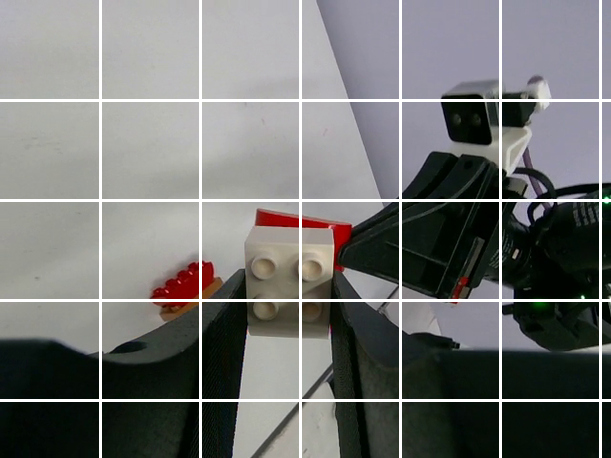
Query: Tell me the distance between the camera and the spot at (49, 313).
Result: It's roughly 11.8 inches from the lens.
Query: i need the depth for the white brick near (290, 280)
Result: The camera is 5.4 inches from the white brick near (290, 280).
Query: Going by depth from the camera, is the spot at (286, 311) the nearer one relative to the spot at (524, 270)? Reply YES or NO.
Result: YES.
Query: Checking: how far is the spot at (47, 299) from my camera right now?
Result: The spot at (47, 299) sits about 11.9 inches away.
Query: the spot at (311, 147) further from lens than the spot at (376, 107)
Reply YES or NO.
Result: NO.
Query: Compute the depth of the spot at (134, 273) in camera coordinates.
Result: The spot at (134, 273) sits about 14.1 inches away.
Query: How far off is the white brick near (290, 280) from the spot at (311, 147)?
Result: roughly 19.4 inches
